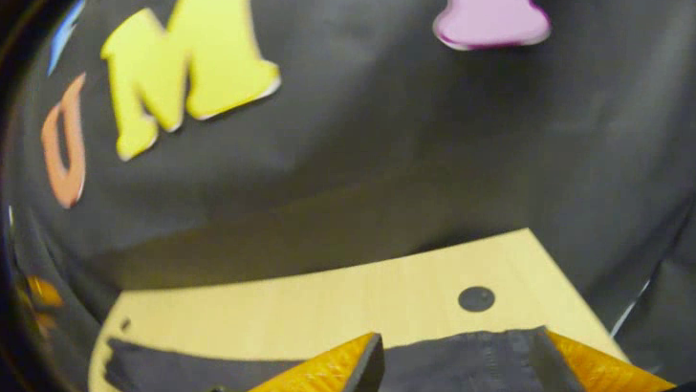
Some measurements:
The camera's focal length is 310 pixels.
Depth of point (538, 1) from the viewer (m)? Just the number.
0.285
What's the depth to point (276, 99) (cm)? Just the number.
39.5
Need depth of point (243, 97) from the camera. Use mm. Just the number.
398
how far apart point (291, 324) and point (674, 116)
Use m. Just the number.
0.791
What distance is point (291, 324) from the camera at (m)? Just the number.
0.468
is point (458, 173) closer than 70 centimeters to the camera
Yes.
